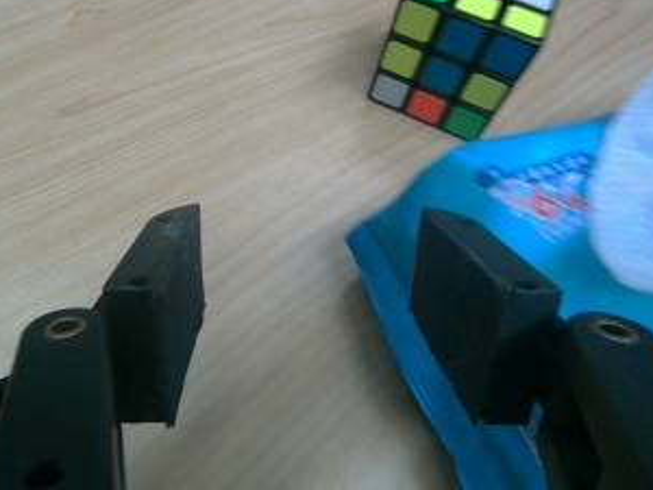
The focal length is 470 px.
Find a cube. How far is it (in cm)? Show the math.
Position in the image: (466, 51)
Endpoints: (398, 4), (530, 61)
Size in the image = √((530 - 398)² + (61 - 4)²) = 144 px
Physical size ≈ 5.5 cm
Distance = focal length · physical size / size in the image = 470 · 5.5 / 144 = 18.0 cm
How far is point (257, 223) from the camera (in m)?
0.191
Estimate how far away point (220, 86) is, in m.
0.229
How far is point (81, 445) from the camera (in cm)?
5.0
